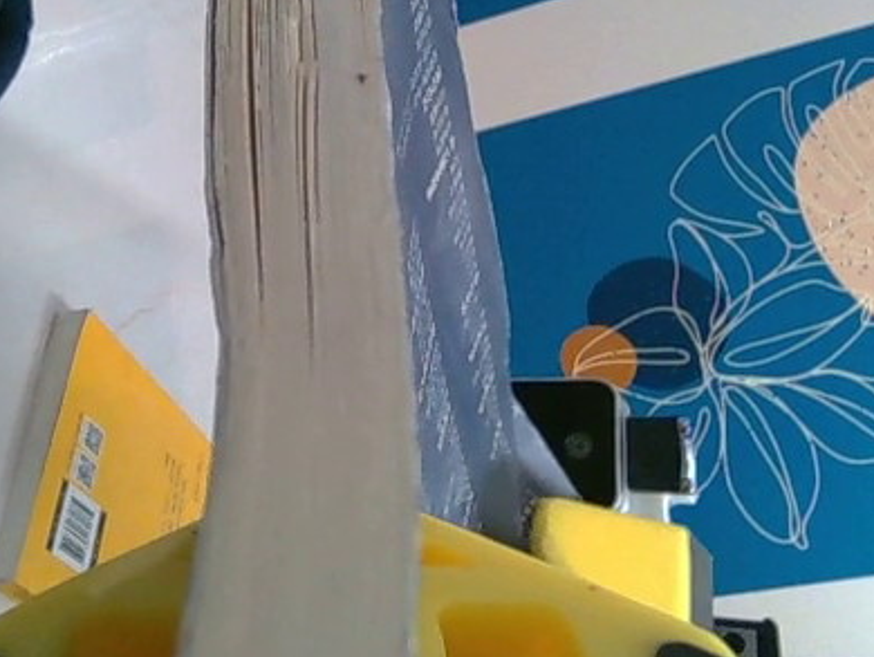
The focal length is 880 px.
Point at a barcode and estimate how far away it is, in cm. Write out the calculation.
Position in the image: (81, 519)
Opposite edges: (69, 566), (86, 496)
Size in pixels = sqrt((86 - 69)^2 + (566 - 496)^2) = 72 px
Physical size: about 3.2 cm
Depth = focal length * physical size / size in pixels = 880 * 3.2 / 72 = 39.1 cm
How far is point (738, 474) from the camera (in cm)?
67.6
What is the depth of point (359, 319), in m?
0.068
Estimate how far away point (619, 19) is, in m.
0.808
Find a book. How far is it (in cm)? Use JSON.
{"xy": [113, 460], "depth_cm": 44.3}
